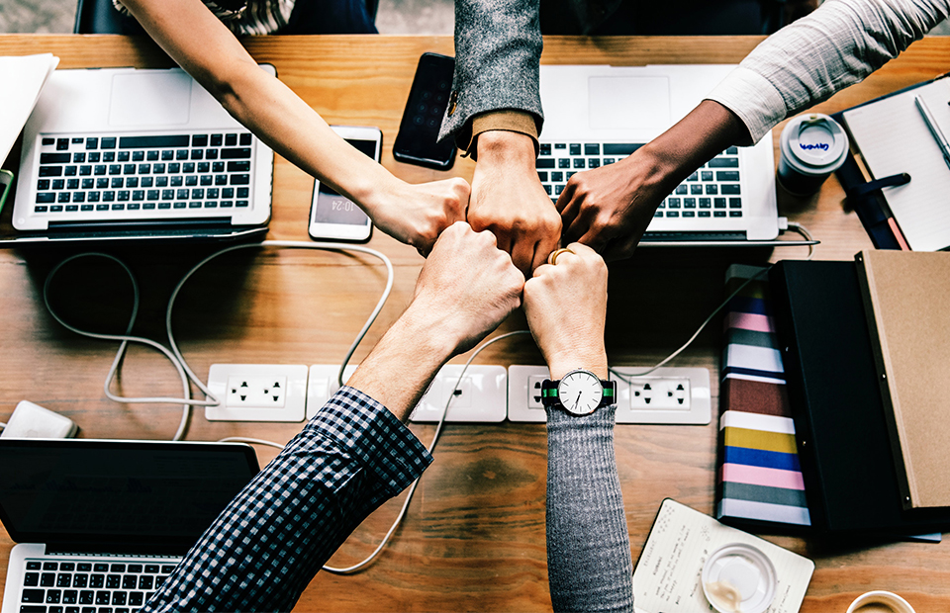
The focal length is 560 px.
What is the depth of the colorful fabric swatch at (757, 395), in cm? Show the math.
Opposite edges: (764, 269), (762, 525)
Physical span across the view ≈ 38.7 cm
Span in pixels = √((764 − 762)² + (525 − 269)²) = 256 px
Distance from the camera = focal length × physical span / span in pixels = 560 × 38.7 / 256 = 84.7 cm
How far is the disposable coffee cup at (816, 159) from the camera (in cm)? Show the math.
Opposite edges: (812, 113), (812, 194)
Physical span across the view ≈ 12.4 cm
Span in pixels = 194 − 113 = 81 px
Distance from the camera = focal length × physical span / span in pixels = 560 × 12.4 / 81 = 85.7 cm
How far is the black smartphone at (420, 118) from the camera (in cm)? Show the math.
Opposite edges: (445, 55), (421, 165)
Physical span across the view ≈ 19.4 cm
Span in pixels = √((445 − 421)² + (165 − 55)²) = 113 px
Distance from the camera = focal length × physical span / span in pixels = 560 × 19.4 / 113 = 96.1 cm
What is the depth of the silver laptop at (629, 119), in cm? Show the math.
Opposite edges: (537, 156), (773, 156)
Physical span across the view ≈ 37.9 cm
Span in pixels = 773 − 537 = 236 px
Distance from the camera = focal length × physical span / span in pixels = 560 × 37.9 / 236 = 89.9 cm
